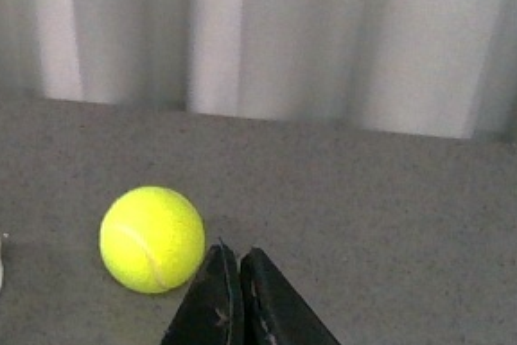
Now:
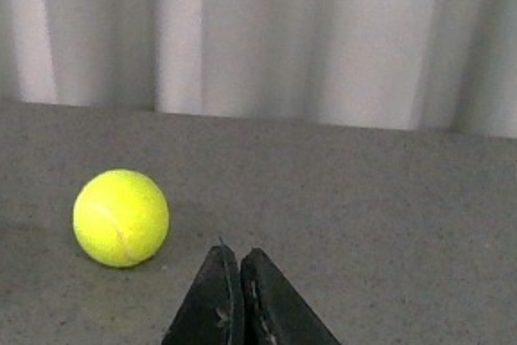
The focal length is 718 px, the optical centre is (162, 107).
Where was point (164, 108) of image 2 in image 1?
[197, 108]
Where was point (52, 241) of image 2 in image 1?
[77, 259]
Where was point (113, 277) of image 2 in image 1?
[143, 304]
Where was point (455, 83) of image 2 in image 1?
[514, 88]
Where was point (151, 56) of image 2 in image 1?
[184, 52]
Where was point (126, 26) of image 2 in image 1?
[158, 19]
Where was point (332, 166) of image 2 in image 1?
[380, 178]
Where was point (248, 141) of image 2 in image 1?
[288, 147]
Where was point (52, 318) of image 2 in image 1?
out of view
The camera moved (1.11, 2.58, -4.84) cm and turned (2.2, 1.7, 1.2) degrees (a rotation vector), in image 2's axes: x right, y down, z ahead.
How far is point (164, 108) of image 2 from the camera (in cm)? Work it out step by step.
Same point in image 1: (197, 108)
Lens distortion: small
Without the rotation = (197, 108) rotated by (-2.2, -1.7, -1.2) degrees = (176, 135)
Parallax in y = 135 - 108 = 27 px
Pixels from centre = 135 - 107 = 28 px
Depth = (focal length · move down - pixels from centre · move ahead) / parallax = (718 · 2.58 - 28 · (-4.84)) / 27 = (1852.44 - (-135.52)) / 27 = 1987.96 / 27 = 73.6 cm
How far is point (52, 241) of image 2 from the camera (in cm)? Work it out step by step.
Same point in image 1: (77, 259)
Lens distortion: small
Without the rotation = (77, 259) rotated by (-2.2, -1.7, -1.2) degrees = (58, 291)
Parallax in y = 291 - 241 = 50 px
Pixels from centre = 291 - 107 = 184 px
Depth = (focal length · move down - pixels from centre · move ahead) / parallax = (718 · 2.58 - 184 · (-4.84)) / 50 = (1852.44 - (-890.56)) / 50 = 2743 / 50 = 54.9 cm
